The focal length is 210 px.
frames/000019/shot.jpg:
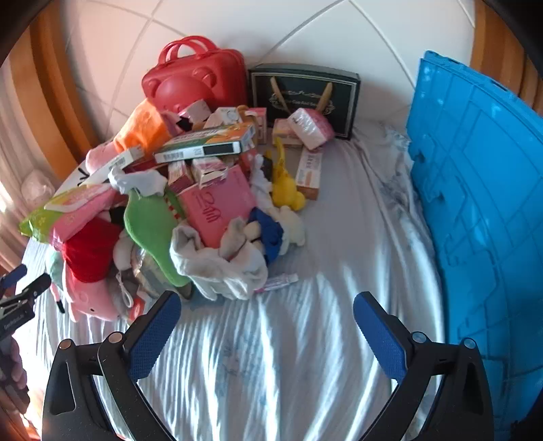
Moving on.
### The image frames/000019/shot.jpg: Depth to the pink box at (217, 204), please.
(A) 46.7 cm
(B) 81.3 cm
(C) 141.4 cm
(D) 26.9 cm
(D)

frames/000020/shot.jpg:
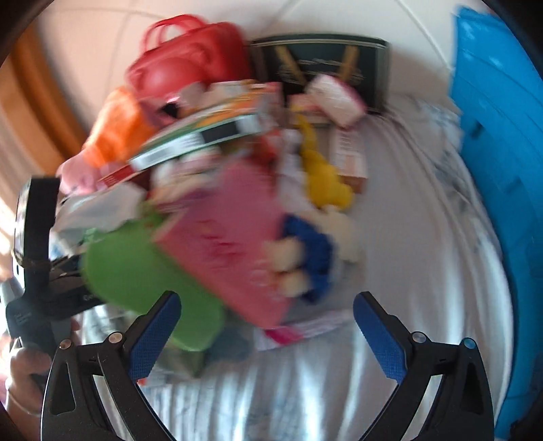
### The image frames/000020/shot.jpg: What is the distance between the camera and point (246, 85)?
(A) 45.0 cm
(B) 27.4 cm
(B)

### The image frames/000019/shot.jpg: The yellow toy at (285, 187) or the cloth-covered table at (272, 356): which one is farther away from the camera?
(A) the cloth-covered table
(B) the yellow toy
(B)

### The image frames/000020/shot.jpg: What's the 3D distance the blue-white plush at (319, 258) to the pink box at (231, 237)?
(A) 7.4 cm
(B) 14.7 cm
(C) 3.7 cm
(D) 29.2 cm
(A)

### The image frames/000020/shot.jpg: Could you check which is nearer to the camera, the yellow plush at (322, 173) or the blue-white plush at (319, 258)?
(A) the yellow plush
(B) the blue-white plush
(B)

